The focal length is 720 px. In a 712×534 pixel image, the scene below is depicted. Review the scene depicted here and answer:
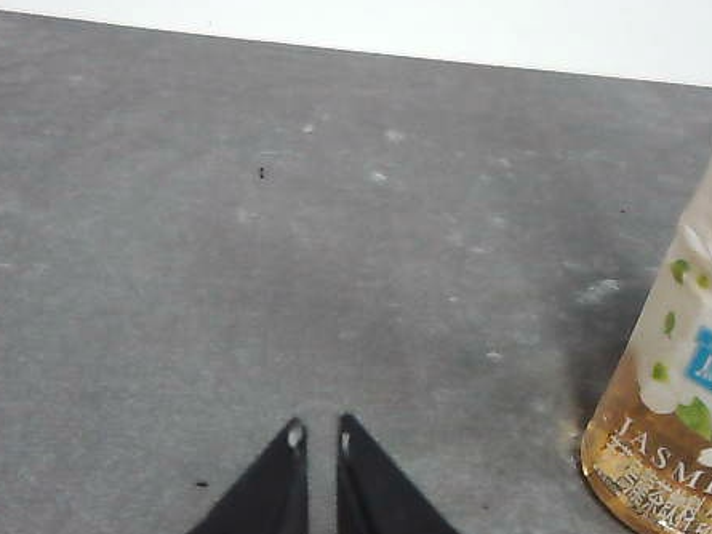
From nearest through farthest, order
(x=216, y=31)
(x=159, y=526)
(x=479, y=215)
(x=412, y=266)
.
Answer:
(x=159, y=526) → (x=412, y=266) → (x=479, y=215) → (x=216, y=31)

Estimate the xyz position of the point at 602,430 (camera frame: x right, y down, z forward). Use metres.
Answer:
(0.087, 0.058, 0.261)

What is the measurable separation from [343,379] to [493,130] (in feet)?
1.073

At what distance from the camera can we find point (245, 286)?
1.165ft

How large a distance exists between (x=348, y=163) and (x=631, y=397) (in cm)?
28.9

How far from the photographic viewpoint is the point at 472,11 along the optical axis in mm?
687

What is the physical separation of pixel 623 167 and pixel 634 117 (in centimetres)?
12.0

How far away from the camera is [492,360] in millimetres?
333

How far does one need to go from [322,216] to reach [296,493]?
33.2cm

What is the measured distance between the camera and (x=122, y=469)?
25.4 centimetres

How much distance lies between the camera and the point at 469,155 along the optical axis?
52.5 centimetres

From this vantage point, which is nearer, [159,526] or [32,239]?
[159,526]

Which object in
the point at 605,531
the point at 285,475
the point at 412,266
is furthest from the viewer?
the point at 412,266

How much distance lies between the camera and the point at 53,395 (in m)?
0.279

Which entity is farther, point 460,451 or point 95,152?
point 95,152

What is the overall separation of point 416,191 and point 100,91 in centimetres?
25.2

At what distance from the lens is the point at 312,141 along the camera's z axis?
0.511 metres

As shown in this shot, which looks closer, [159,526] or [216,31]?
[159,526]

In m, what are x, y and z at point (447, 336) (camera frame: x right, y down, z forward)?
(0.043, 0.033, 0.344)

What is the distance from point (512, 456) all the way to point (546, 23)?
525mm

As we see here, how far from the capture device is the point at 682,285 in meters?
0.212

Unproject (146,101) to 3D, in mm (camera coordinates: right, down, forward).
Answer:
(-155, -123, 531)

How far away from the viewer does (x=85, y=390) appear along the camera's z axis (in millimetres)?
283
